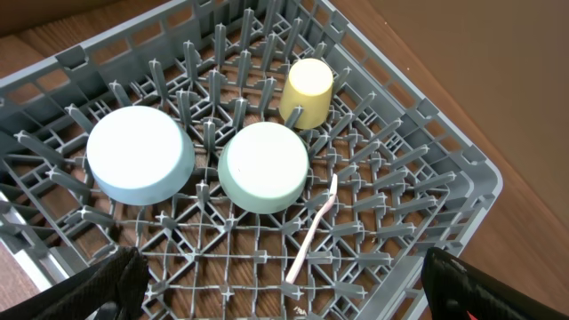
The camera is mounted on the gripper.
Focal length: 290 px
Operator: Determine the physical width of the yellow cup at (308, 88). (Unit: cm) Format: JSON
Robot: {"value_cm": 6.6}
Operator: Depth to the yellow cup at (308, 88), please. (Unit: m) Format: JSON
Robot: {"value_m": 0.370}
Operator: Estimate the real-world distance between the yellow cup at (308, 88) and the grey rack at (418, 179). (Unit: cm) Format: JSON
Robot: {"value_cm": 24.9}
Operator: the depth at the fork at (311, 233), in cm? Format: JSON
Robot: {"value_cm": 38.0}
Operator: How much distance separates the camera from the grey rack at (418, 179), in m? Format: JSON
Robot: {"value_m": 0.475}
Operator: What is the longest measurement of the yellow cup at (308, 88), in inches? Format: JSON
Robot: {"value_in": 4.1}
